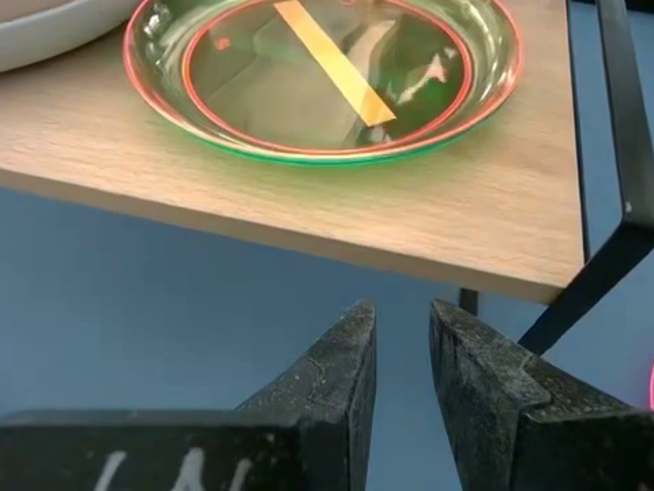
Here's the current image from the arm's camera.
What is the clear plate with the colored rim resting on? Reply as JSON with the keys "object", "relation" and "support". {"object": "clear plate with colored rim", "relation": "on", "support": "light wooden surface"}
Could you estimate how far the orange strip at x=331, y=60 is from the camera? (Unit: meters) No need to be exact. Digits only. 0.19
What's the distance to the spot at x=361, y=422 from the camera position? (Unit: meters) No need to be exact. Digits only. 0.08
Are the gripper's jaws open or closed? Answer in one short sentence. The gripper is open, with a gap between its jaws.
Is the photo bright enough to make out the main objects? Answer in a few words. Yes, it's well lit.
